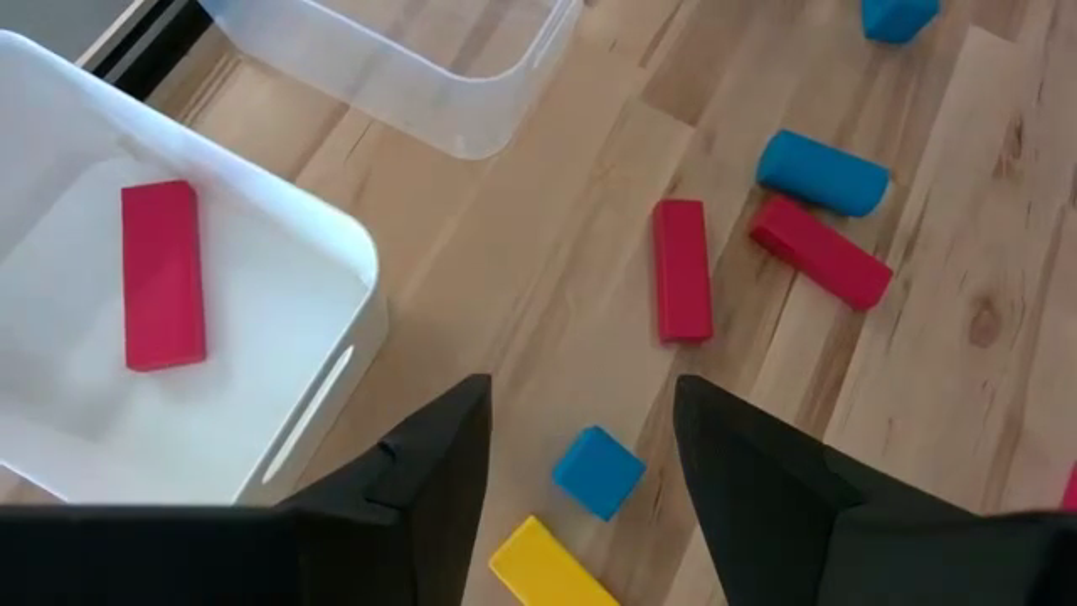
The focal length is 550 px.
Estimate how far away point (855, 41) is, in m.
0.354
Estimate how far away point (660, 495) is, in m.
0.269
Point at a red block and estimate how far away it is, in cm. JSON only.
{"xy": [162, 263], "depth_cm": 25.9}
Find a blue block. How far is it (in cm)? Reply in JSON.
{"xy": [599, 470], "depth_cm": 24.1}
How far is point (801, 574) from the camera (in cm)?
6.7
